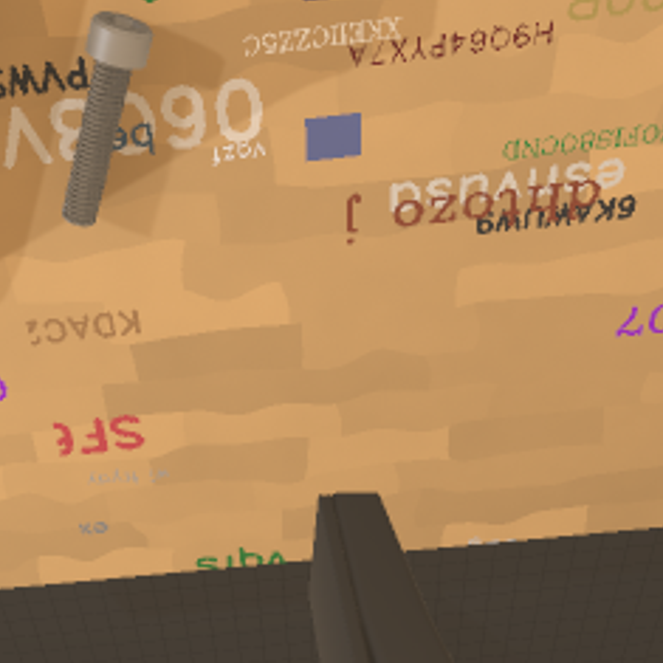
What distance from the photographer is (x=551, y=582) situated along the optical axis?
63.37 inches

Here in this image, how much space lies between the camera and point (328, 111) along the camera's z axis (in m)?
0.306

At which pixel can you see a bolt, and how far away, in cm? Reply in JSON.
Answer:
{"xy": [102, 108], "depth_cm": 27.8}

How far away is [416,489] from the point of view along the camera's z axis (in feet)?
1.328

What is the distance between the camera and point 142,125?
297mm

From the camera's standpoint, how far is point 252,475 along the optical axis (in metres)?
0.387

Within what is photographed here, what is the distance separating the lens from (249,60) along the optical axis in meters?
0.292

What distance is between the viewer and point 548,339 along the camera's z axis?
0.370m

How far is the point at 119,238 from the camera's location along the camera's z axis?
1.042 ft
